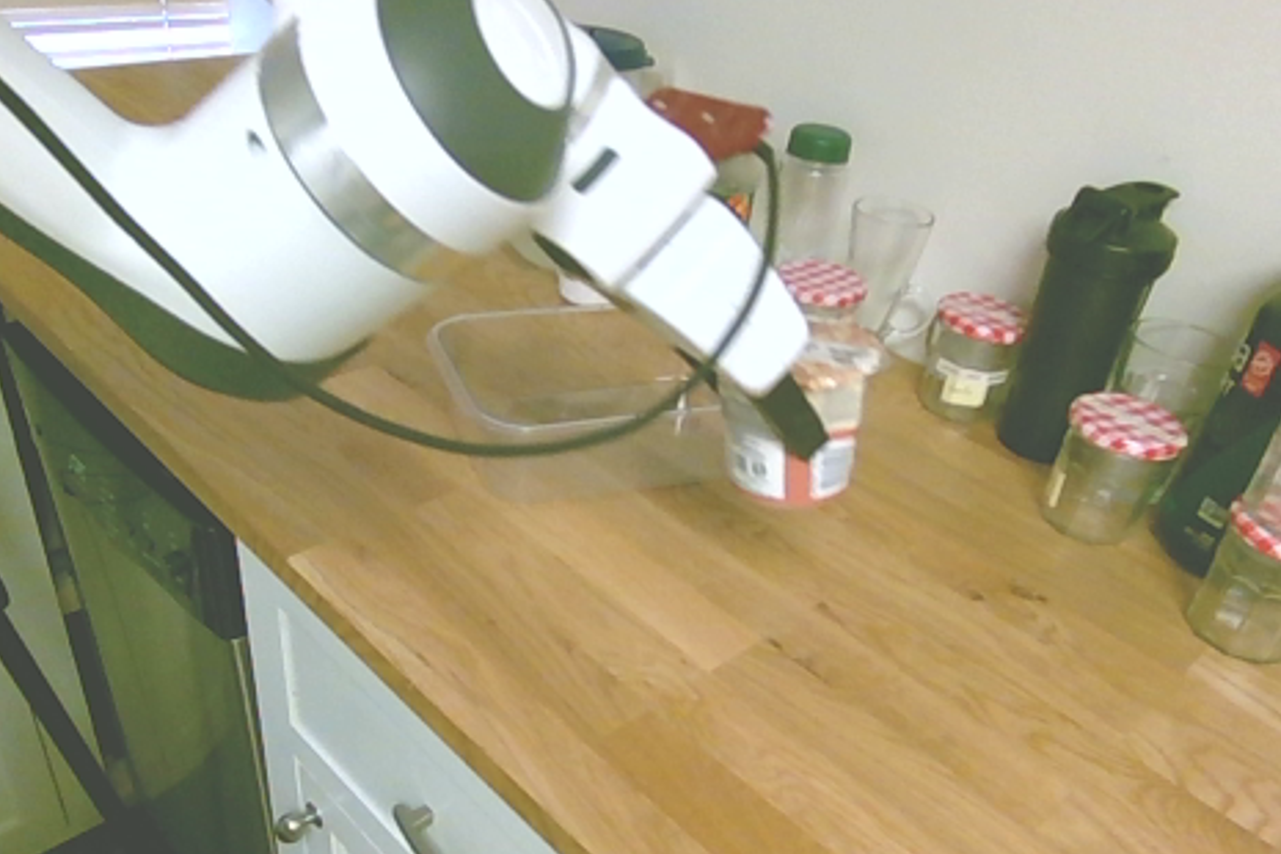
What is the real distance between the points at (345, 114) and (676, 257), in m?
0.145
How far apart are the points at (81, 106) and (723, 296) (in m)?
0.236
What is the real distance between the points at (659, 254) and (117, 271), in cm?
19.5
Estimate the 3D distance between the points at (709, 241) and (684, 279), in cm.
1.7
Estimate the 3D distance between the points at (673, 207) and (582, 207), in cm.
3.6
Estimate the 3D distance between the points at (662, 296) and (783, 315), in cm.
5.5
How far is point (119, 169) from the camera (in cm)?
35.9
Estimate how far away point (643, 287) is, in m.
0.425
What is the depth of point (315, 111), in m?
0.329
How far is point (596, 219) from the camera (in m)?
0.412
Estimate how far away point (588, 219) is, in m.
0.414
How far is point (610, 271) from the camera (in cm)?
43.2
